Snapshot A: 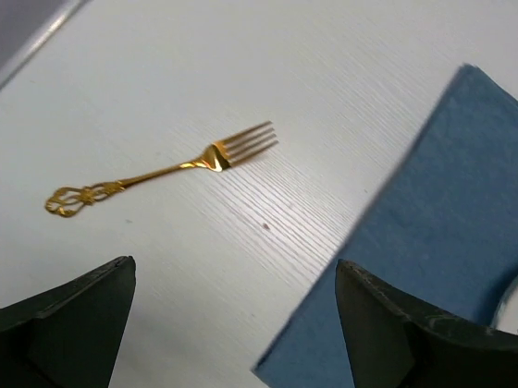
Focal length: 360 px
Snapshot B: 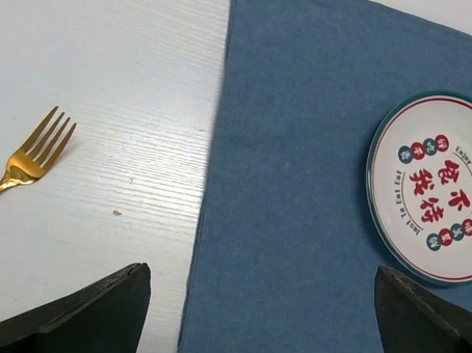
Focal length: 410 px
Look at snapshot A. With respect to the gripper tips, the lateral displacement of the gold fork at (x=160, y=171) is 7 centimeters to the left.
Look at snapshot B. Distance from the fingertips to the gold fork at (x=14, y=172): 26 centimeters.
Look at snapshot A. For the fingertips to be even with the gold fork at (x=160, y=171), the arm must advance 16 centimeters.
